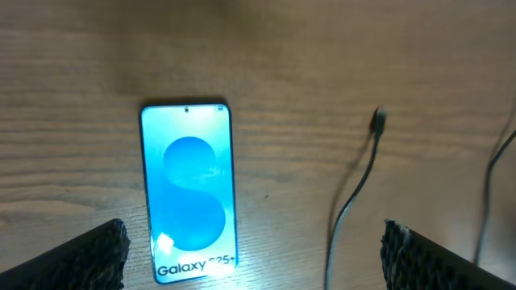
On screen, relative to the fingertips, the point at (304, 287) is lower.
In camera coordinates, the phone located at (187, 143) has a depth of 22.1 cm.
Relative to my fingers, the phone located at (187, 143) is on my left.
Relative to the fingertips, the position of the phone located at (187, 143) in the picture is higher.
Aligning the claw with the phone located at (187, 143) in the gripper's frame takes 6.1 cm to the left and 2.4 cm down.
